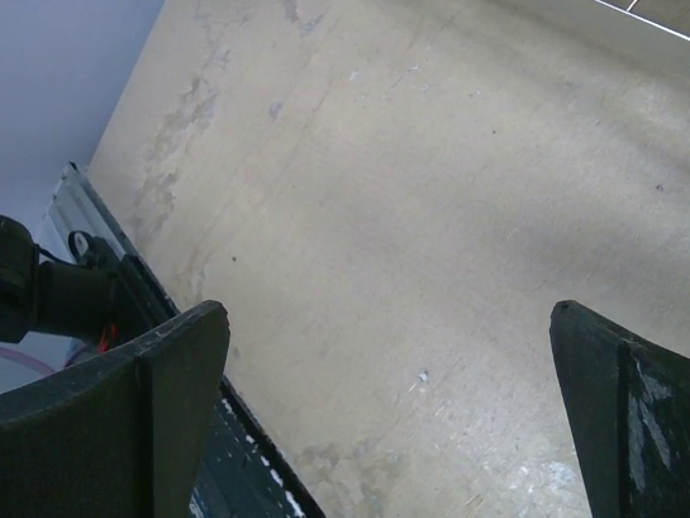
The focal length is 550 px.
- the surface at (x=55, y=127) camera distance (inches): 27.6
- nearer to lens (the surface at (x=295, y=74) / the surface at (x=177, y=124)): surface at (x=295, y=74)
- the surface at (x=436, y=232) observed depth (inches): 11.5
